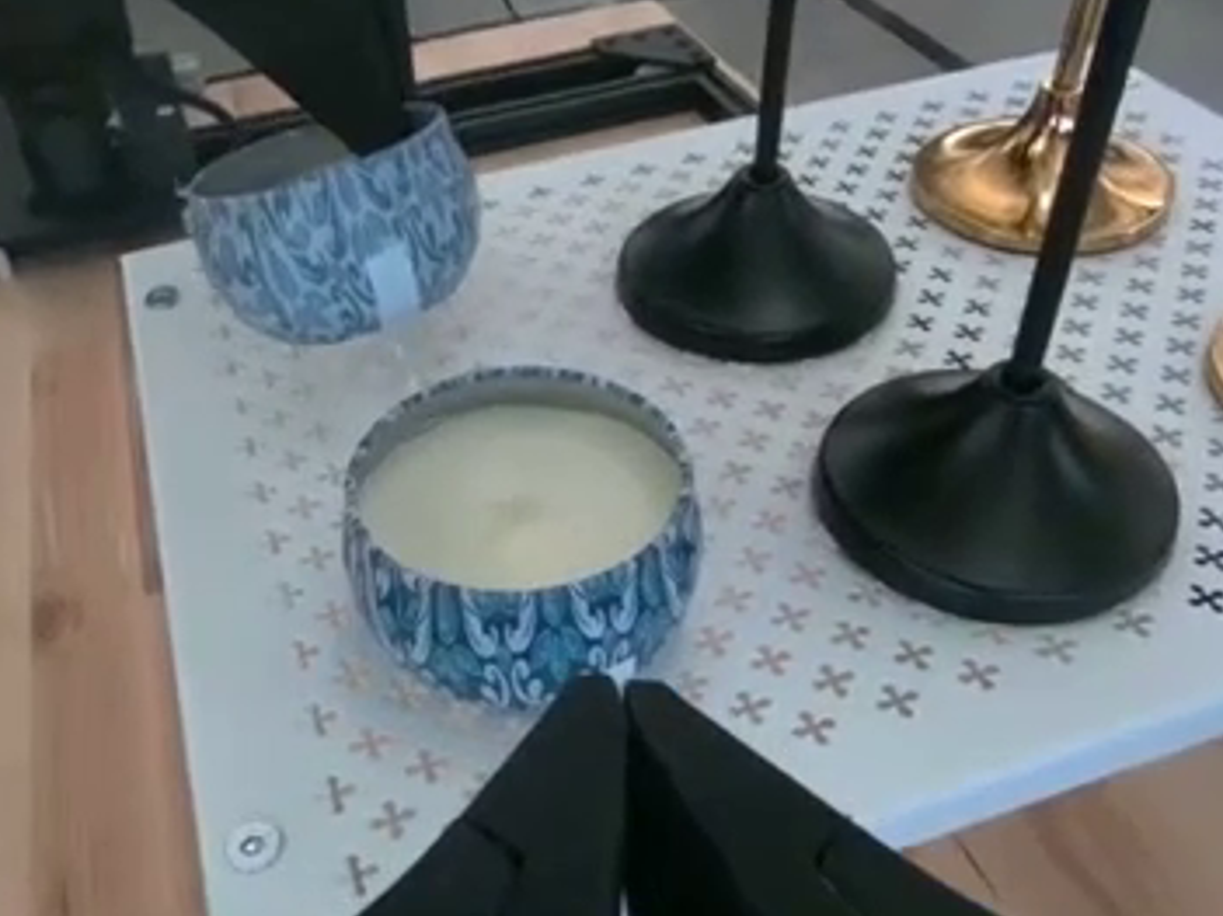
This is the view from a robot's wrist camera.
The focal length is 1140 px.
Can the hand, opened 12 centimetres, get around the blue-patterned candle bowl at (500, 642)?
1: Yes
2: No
1: Yes
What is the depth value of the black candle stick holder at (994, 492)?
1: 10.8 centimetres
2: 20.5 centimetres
2: 20.5 centimetres
